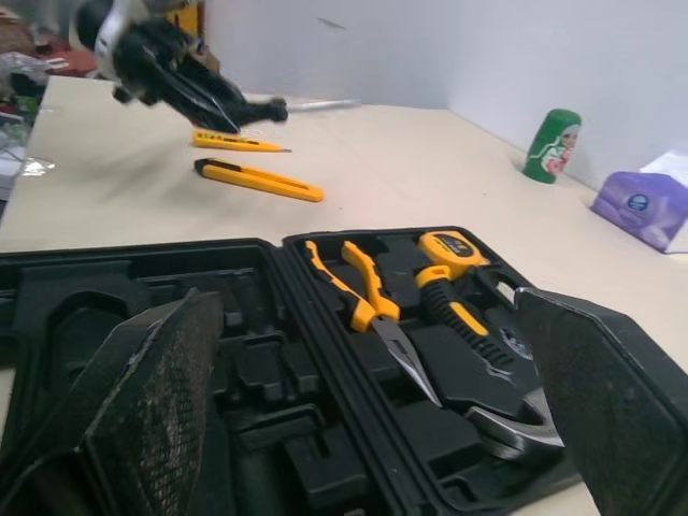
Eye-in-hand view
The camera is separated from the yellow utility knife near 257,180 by eighteen inches.
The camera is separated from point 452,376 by nine inches.
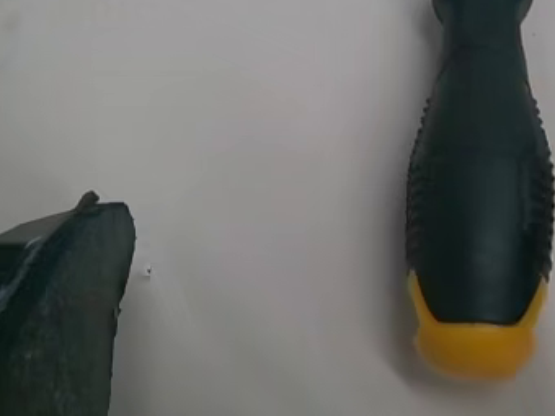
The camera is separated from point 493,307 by four inches.
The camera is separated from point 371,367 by four inches.
